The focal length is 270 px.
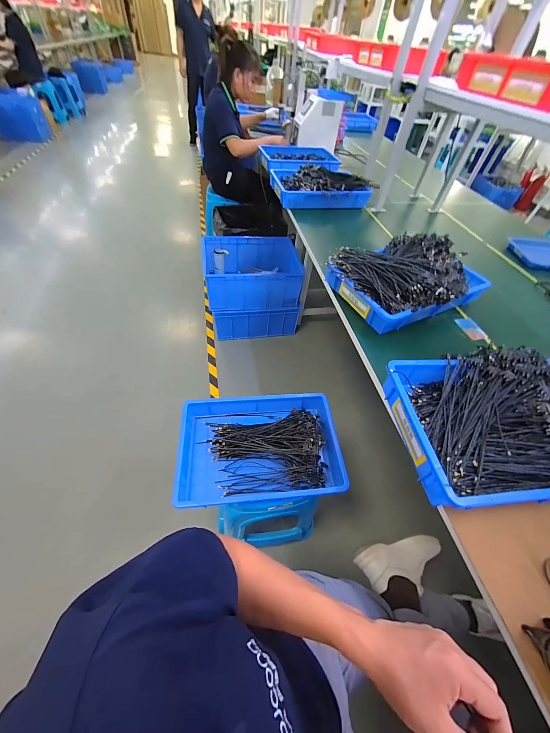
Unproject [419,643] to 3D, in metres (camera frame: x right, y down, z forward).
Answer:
(0.149, 0.286, 0.274)

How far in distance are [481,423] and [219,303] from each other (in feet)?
4.39

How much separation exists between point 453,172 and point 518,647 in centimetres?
166.0

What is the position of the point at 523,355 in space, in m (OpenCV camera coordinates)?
(0.541, -0.024, 0.579)

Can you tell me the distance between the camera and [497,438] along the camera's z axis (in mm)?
522

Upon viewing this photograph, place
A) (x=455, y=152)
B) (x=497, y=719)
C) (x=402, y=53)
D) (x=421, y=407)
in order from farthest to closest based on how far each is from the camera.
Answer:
(x=455, y=152) → (x=402, y=53) → (x=421, y=407) → (x=497, y=719)

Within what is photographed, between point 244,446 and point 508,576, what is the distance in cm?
57.8

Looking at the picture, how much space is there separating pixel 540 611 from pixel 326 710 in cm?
33.0

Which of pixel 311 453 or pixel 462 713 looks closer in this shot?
pixel 462 713

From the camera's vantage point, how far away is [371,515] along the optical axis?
1.15m

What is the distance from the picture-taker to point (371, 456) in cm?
122.0

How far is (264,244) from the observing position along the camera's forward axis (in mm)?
1672

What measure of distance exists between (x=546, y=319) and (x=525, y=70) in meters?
0.72

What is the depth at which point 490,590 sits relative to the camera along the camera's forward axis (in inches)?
15.61

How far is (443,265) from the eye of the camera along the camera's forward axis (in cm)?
70.4

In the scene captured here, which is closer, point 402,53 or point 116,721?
point 116,721

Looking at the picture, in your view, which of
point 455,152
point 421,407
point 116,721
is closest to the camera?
point 116,721

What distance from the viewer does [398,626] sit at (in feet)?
0.96

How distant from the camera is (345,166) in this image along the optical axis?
73.91 inches

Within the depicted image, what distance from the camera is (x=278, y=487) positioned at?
0.72 m

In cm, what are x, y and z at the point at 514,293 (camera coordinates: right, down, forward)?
(93.7, -28.6, 104.1)

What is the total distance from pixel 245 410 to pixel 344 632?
0.62m

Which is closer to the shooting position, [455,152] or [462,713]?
[462,713]
